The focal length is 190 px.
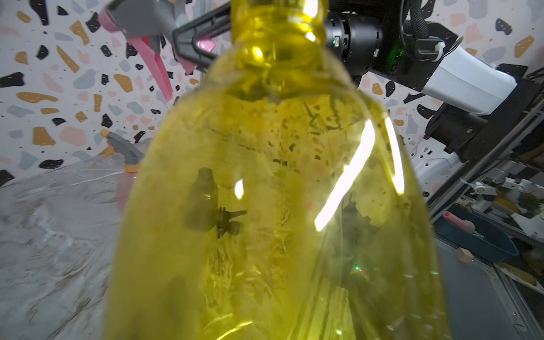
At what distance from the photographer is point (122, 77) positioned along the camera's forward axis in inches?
23.18

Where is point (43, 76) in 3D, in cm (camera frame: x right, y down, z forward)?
(-52.8, -22.4, 44.5)

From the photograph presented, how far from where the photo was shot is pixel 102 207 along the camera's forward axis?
0.456m

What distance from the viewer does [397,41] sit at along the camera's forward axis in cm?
19.4

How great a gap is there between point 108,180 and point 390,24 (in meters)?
0.664

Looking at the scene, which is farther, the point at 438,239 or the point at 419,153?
the point at 438,239

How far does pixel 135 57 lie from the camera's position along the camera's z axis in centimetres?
60.0

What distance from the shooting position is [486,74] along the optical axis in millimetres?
249

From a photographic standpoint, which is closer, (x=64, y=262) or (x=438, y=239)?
(x=64, y=262)

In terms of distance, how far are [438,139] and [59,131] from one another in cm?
88.3

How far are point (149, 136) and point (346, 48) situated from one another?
0.780m

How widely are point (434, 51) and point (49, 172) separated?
2.630 ft

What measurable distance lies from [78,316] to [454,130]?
0.679 metres

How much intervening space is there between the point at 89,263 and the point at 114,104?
460 millimetres

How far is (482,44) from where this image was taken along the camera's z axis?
48.2 centimetres

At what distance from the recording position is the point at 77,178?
1.624 feet

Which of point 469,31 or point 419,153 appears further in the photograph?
point 469,31

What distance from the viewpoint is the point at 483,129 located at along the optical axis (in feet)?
0.973

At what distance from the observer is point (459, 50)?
21.8 centimetres

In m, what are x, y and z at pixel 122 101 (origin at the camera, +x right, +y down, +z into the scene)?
(-0.472, -0.230, 0.614)

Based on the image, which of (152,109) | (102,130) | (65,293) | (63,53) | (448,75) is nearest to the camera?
(448,75)

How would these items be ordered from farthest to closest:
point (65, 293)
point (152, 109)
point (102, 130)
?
point (152, 109) > point (102, 130) > point (65, 293)

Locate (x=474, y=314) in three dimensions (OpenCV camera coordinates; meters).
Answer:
(0.543, 0.337, 0.497)
